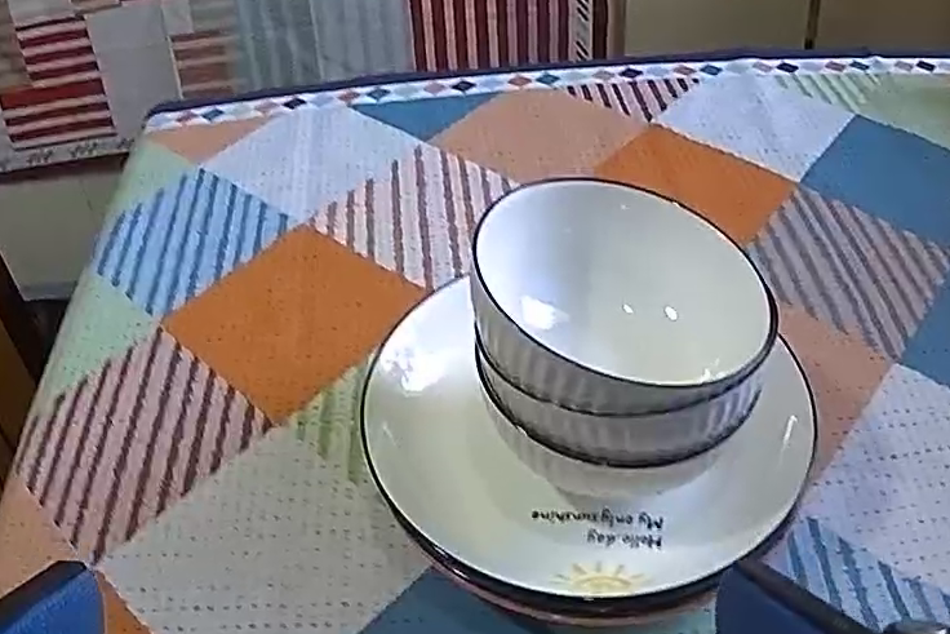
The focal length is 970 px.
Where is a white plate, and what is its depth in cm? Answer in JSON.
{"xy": [533, 524], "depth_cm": 40.2}
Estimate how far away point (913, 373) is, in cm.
47.0
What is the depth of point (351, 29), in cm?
144.3
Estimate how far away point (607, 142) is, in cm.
66.5
